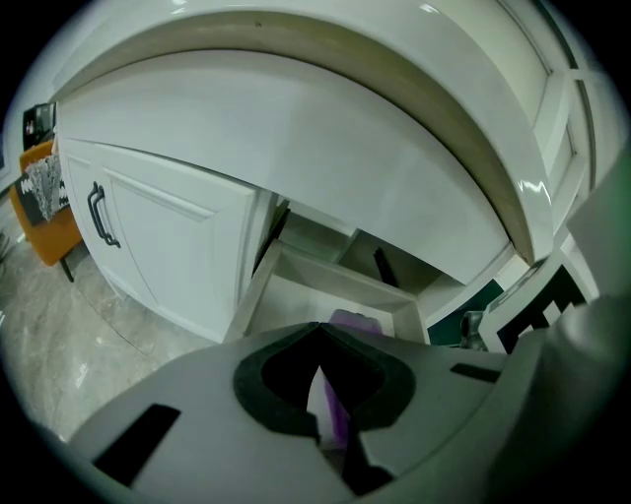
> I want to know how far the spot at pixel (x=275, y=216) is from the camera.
26.9 centimetres
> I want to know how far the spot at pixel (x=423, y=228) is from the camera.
11.4 centimetres
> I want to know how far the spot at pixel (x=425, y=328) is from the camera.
18.4 centimetres
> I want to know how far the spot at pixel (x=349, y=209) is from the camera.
10.9 centimetres
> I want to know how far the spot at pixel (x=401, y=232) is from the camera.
11.8 centimetres
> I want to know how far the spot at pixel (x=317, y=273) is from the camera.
19.5 centimetres
